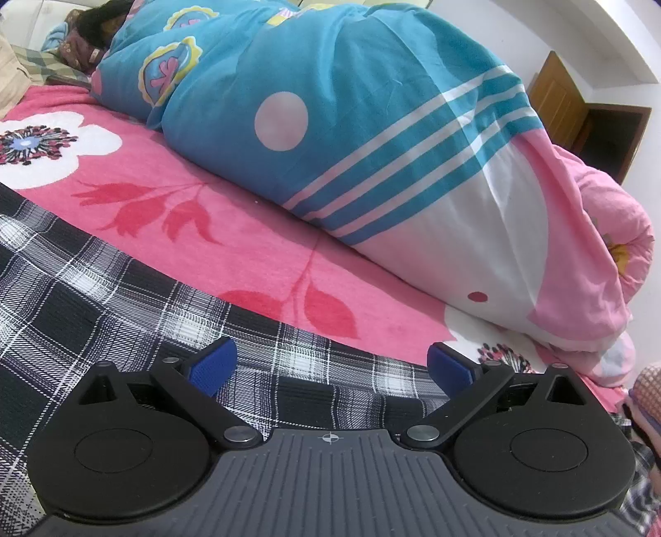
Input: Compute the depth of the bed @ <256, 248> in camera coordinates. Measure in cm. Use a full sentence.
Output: Measured from the camera, the bed @ <256, 248> is 25.6 cm away.
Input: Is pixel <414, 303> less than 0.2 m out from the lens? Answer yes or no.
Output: no
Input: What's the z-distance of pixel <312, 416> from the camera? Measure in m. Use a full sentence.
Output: Along the camera's viewing axis, pixel <312, 416> is 0.140 m out.
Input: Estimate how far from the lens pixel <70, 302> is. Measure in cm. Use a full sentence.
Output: Measured from the camera, pixel <70, 302> is 10.7 cm away.
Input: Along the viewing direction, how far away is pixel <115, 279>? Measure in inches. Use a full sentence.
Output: Measured from the camera, pixel <115, 279> is 5.4 in away.
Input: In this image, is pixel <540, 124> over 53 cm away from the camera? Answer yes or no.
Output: no
